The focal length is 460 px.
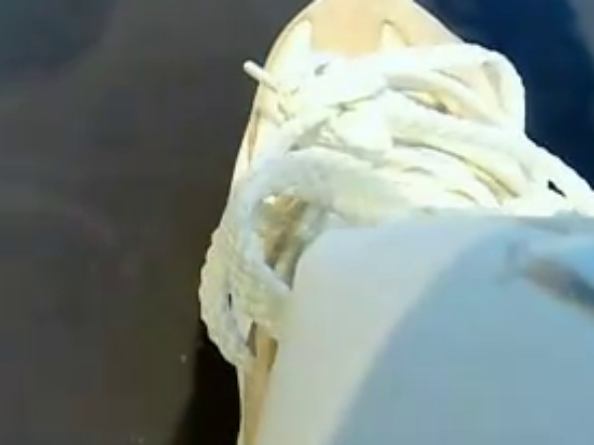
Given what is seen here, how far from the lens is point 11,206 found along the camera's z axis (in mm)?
176

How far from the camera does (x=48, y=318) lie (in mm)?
159

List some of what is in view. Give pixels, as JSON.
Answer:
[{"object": "laces", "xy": [372, 158]}]

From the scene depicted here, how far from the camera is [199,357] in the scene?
0.513 feet

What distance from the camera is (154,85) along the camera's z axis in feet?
0.65

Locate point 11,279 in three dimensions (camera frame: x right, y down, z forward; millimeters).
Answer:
(-119, 18, 165)

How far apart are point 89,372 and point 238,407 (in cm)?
5.9

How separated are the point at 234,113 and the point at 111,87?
6.2 cm

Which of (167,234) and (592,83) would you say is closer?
(167,234)

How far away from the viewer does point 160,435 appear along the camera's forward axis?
14.6 centimetres

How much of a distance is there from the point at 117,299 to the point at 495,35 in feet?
0.74

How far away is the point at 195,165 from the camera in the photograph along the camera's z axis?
0.18 m

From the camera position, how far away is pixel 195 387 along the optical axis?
6.00 inches

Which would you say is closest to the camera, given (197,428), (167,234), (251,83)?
(197,428)

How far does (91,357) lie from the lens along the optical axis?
155 mm

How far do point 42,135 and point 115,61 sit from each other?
0.05 metres

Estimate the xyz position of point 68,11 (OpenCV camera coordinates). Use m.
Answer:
(-0.124, -0.129, 0.219)

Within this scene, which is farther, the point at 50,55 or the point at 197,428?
the point at 50,55
